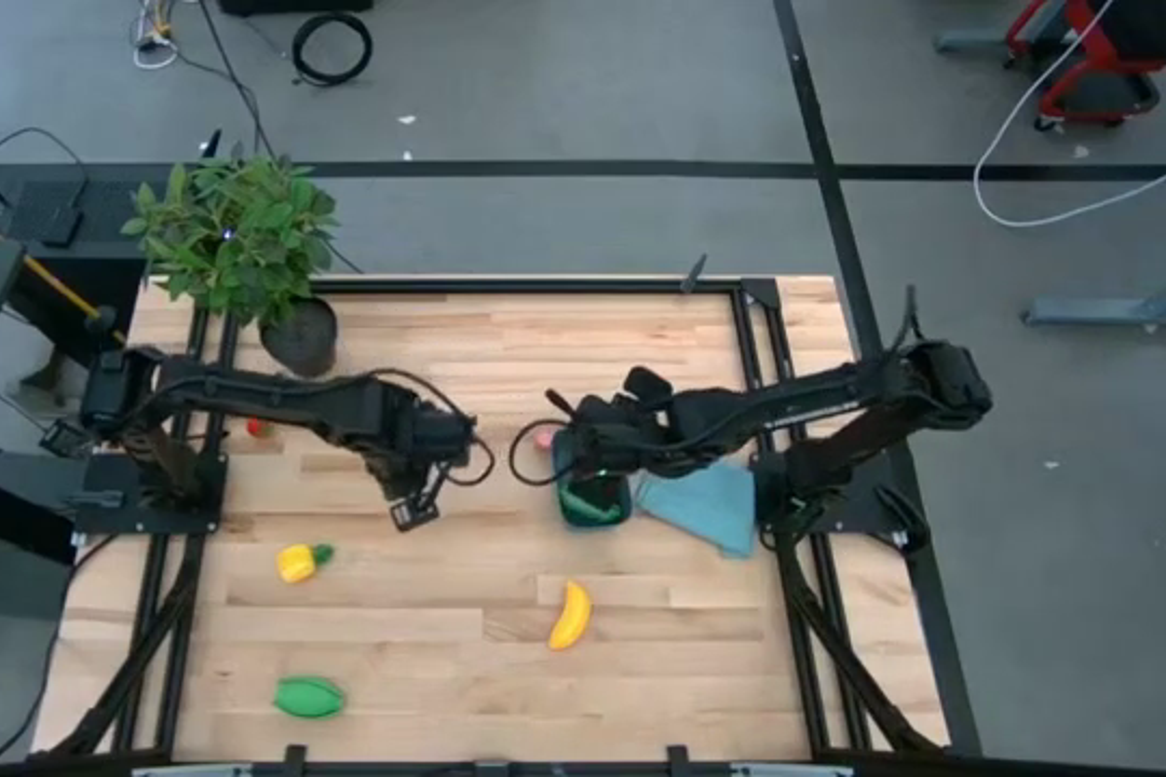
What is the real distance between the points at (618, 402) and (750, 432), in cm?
21.9
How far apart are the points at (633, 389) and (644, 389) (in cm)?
1.4
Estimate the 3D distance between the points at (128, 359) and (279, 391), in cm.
16.3
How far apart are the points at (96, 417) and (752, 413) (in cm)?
65.1
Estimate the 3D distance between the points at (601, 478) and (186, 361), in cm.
50.1
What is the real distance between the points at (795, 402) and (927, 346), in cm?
14.9
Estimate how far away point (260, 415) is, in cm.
68.2
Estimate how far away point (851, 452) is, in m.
0.825
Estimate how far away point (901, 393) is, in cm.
64.4
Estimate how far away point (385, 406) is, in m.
0.713
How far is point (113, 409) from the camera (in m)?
0.666
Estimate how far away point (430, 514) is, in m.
0.839
